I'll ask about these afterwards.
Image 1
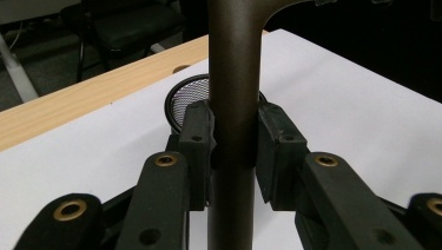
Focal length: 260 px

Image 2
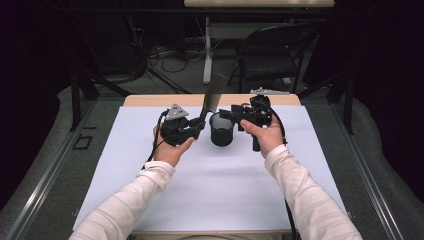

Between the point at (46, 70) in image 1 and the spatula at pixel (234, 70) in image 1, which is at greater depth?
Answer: the point at (46, 70) in image 1
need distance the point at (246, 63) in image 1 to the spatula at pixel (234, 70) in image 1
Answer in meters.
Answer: 0.005 m
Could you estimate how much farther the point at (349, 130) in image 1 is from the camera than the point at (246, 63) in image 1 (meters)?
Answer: 0.275 m
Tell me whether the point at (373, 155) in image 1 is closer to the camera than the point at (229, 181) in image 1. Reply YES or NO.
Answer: NO
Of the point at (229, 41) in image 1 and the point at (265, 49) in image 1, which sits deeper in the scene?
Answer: the point at (265, 49) in image 1
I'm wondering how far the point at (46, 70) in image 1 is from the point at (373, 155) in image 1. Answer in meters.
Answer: 1.627 m
